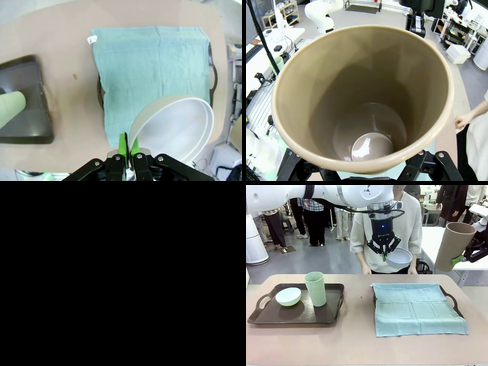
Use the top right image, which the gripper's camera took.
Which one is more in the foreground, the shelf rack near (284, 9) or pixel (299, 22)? The shelf rack near (284, 9)
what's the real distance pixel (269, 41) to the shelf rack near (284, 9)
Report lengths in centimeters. 215.8 centimeters
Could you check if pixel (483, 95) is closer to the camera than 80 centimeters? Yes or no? No
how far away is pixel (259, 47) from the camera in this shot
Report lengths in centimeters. 86.1 centimeters
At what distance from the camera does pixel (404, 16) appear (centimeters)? 347.1 centimeters
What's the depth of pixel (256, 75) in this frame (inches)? 26.9 inches
